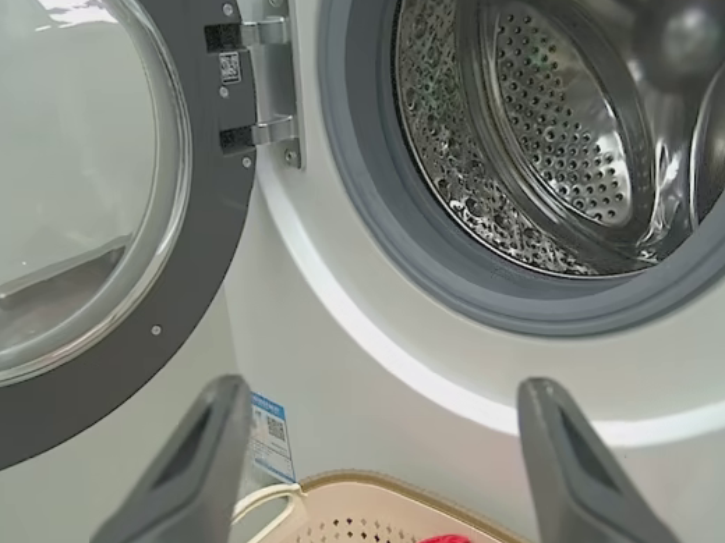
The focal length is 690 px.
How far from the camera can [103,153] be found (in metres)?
0.420

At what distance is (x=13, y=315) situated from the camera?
386mm

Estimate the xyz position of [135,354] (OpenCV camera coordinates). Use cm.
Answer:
(-16.2, 6.0, 48.6)

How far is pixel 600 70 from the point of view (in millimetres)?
736

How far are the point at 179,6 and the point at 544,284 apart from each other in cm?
30.3

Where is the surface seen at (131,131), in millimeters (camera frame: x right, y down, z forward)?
(-143, -86, 430)

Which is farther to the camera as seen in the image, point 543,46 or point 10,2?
point 543,46

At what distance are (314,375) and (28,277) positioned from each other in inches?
10.97

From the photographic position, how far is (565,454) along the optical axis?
8.4cm

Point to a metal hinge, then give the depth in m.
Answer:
(268,71), 0.518 m

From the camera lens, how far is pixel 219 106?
1.597 ft

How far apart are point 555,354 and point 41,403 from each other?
0.348m

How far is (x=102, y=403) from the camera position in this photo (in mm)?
478

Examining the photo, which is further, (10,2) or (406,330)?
(406,330)

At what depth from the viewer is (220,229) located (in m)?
0.512

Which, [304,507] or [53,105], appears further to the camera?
[304,507]

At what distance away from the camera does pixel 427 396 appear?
1.745ft

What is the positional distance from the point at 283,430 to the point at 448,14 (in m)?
0.462
